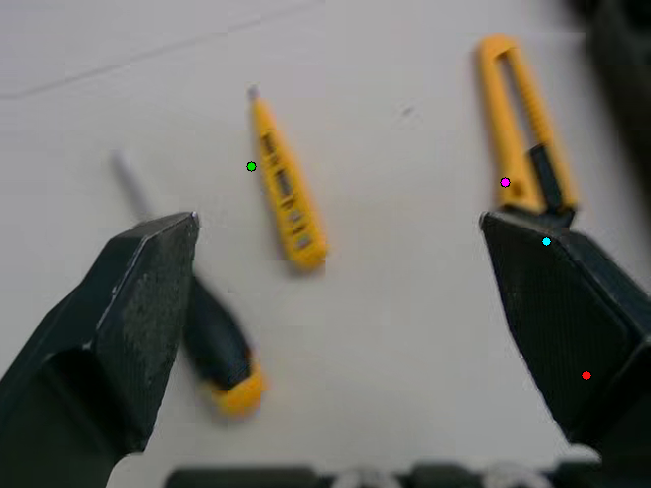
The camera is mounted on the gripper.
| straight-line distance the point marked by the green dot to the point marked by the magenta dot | 12.4 centimetres |
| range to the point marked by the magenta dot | 19.0 centimetres |
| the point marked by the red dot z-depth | 6.3 centimetres |
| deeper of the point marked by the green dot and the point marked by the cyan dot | the point marked by the green dot |
